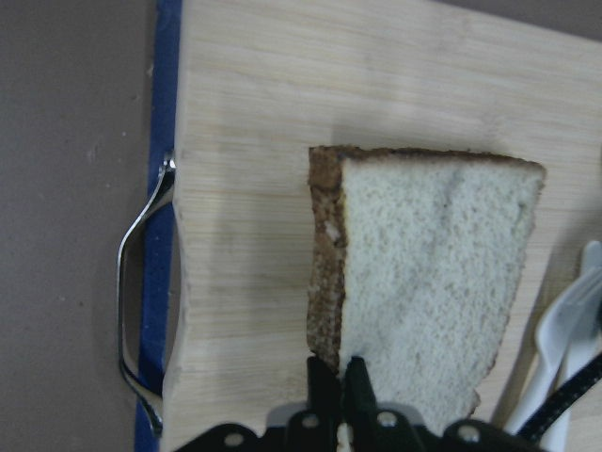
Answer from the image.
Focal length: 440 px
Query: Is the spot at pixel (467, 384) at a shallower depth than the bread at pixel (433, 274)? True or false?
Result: False
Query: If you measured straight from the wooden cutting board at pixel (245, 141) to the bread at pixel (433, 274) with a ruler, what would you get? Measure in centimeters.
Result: 8.1 cm
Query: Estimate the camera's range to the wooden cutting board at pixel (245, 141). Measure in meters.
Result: 0.151 m
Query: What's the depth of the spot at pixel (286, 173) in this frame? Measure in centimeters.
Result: 15.8 cm
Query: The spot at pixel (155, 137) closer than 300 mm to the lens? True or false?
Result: True
